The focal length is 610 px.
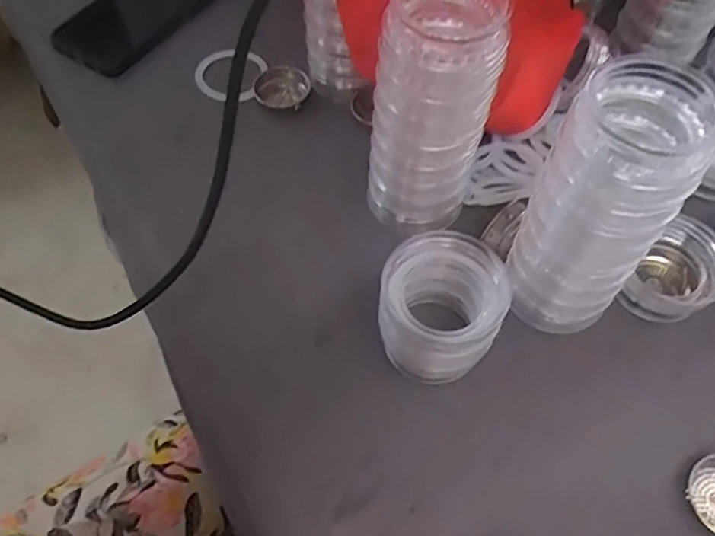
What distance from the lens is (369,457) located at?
0.348m

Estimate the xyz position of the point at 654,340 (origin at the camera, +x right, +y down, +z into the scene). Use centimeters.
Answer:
(19.1, 4.7, 39.1)

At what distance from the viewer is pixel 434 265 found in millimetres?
355

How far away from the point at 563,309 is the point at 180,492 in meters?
0.319

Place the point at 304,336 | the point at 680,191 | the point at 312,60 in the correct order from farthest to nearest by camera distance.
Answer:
the point at 312,60 > the point at 304,336 > the point at 680,191

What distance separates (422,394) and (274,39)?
318 millimetres

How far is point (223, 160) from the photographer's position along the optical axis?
278mm

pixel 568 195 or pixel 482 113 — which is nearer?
pixel 568 195

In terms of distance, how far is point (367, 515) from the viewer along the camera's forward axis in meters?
0.331

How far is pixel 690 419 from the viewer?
1.150ft

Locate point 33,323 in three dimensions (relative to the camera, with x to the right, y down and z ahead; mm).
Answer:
(-570, 99, 1069)

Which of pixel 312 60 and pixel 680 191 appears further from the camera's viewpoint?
pixel 312 60

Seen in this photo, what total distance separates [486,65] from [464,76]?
0.041 feet

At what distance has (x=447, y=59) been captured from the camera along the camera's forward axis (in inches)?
11.92

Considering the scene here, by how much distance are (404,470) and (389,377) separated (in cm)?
5.6

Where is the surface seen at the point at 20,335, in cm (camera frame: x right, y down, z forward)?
(-60.1, 12.0, 108.3)

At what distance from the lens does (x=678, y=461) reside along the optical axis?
33.9 centimetres

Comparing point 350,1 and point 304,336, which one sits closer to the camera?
point 350,1

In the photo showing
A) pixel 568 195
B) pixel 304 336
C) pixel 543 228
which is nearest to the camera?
pixel 568 195

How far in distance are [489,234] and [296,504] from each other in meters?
0.198

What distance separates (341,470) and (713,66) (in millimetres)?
429

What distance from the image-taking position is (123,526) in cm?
43.9

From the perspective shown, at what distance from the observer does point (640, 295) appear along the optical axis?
1.288ft
